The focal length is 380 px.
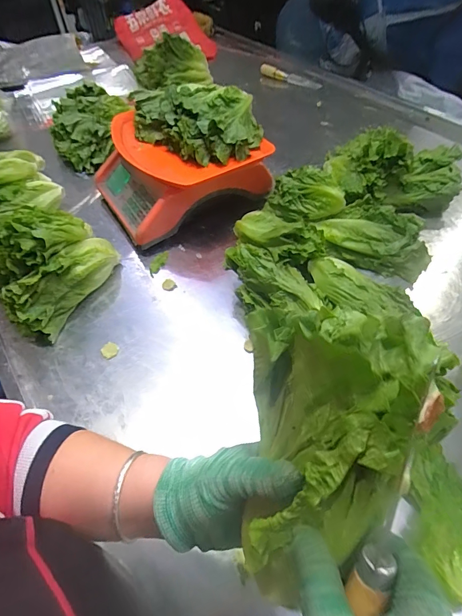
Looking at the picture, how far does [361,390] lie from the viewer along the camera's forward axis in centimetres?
21.4

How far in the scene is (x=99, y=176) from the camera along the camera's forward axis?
81.8 centimetres

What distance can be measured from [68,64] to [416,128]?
100.1 centimetres

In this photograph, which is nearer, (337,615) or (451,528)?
(337,615)

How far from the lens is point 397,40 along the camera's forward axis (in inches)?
49.83

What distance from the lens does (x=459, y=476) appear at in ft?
1.397

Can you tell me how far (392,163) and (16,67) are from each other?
121.5 centimetres

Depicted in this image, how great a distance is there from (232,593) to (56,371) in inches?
14.14

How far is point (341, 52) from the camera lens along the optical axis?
49.12 inches

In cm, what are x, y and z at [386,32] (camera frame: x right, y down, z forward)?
(51.3, -90.8, 123.8)

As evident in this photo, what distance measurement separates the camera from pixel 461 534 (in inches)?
15.12

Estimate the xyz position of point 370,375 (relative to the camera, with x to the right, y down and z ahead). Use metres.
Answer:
(0.077, 0.037, 0.207)

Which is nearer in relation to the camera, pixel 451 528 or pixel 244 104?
pixel 451 528

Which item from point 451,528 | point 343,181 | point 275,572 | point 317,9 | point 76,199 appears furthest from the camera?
point 317,9

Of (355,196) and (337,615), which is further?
(355,196)

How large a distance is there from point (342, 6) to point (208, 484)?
4.731ft

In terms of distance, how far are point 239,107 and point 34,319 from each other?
1.635ft

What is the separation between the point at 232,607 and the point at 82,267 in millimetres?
489

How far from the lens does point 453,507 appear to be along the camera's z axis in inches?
15.82

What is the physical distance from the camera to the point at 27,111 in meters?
1.130

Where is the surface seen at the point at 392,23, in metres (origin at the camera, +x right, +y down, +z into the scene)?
(0.524, -0.922, 1.218)

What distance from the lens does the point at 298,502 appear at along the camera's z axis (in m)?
0.213

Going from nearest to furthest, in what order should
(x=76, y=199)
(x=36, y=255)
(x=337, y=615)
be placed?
(x=337, y=615) → (x=36, y=255) → (x=76, y=199)
